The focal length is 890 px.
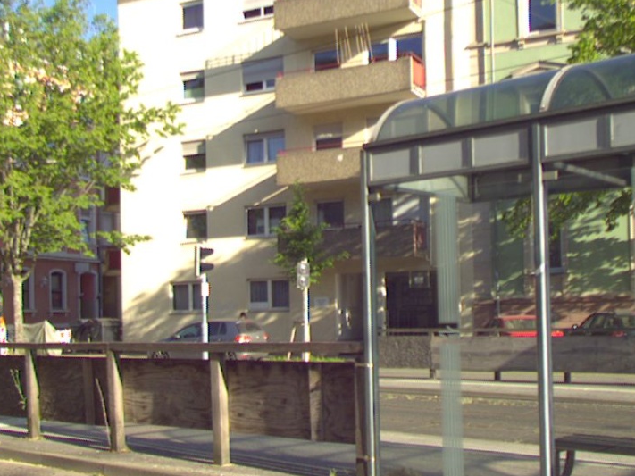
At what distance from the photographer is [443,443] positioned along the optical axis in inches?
347

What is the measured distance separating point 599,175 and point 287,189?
2689 cm

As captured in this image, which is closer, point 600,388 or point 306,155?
point 600,388

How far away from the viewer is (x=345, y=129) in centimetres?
3306

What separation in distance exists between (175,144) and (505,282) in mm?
14381

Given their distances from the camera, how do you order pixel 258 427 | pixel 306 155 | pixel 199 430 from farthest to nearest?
pixel 306 155 > pixel 199 430 > pixel 258 427

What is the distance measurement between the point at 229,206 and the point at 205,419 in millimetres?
27329

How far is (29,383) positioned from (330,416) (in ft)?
13.1

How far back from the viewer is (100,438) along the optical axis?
9.18 m

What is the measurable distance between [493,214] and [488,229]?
1.64 ft

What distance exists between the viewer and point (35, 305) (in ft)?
157

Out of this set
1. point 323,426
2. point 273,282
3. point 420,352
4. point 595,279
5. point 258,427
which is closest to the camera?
point 323,426

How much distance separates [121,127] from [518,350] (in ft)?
75.3

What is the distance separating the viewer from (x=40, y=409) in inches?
367

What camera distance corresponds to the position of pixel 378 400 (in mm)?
6575

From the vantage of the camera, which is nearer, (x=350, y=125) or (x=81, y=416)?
(x=81, y=416)

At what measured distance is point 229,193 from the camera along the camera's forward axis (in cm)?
3498

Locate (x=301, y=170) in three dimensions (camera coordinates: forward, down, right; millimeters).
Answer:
(31984, -2327, -582)

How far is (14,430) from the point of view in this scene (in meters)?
9.88

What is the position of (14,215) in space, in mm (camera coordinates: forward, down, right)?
(31847, -773, -10957)

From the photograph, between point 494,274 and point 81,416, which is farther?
point 494,274

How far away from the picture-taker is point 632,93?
5.54m

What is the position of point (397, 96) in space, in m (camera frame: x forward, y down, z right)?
(6.99, -1.05, 0.62)
